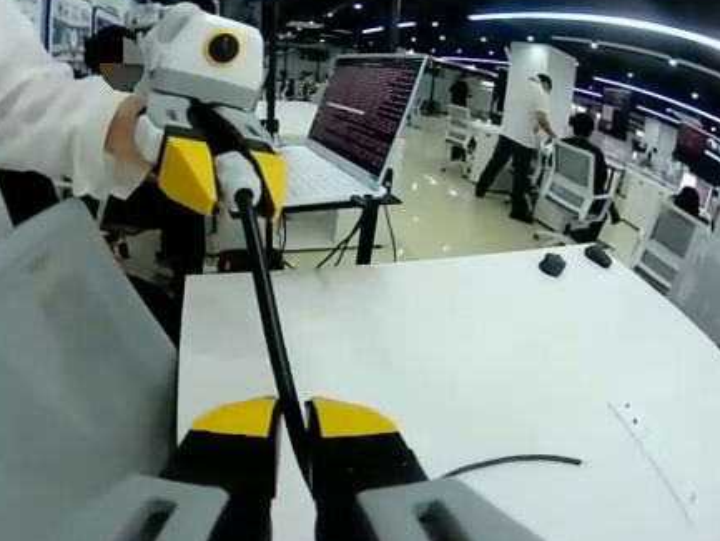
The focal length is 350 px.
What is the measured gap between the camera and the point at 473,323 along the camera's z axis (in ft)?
1.836

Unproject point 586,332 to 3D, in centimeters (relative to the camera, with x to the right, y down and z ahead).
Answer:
(44.2, 12.4, 57.0)

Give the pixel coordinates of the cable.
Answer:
(268, 310)

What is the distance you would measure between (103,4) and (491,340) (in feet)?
12.335

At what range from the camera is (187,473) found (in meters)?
0.060

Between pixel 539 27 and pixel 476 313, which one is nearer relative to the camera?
pixel 476 313

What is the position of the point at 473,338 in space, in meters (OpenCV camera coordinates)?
(0.179, 0.107, 0.526)

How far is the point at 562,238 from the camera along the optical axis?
2.848 metres

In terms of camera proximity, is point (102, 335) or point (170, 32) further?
point (102, 335)

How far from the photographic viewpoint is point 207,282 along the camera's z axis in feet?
1.783

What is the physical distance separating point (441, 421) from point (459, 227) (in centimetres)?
277.2

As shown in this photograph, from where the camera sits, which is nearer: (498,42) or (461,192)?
(461,192)

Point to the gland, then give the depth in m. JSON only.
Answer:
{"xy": [241, 183], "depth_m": 0.147}

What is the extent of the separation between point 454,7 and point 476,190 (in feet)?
9.836

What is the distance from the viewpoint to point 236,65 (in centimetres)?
19.5

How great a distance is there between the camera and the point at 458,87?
5190 millimetres

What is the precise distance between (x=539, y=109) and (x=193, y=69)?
354.5 centimetres

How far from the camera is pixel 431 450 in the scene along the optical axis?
34.7cm

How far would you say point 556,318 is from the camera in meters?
0.600
